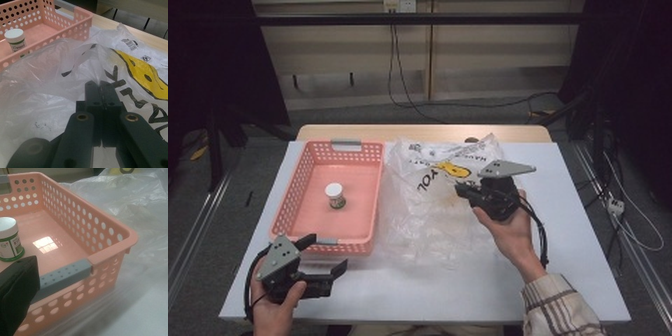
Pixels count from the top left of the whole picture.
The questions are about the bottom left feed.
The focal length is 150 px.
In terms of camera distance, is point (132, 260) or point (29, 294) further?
point (132, 260)

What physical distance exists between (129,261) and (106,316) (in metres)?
0.102

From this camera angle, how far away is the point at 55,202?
0.299 m

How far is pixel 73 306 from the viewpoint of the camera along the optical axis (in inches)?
6.71

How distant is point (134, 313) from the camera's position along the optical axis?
17.8 cm

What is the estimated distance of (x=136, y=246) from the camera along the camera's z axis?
0.878 ft

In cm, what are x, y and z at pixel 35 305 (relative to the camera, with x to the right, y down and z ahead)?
(-4.0, 4.5, 12.9)

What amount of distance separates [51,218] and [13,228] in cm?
13.4

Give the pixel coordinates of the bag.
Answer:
(154, 213)

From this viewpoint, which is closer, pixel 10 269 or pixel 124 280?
pixel 10 269

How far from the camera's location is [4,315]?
58 mm

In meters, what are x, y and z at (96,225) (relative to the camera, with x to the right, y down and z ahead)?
(0.017, -0.036, 0.207)

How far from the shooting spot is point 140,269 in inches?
9.14

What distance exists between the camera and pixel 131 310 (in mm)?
182

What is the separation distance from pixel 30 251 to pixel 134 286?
174mm

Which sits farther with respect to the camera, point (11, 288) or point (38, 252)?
point (38, 252)

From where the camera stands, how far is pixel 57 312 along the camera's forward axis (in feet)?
0.518

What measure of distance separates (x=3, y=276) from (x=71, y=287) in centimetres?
8.5

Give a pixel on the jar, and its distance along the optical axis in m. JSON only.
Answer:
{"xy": [5, 238], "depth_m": 0.213}
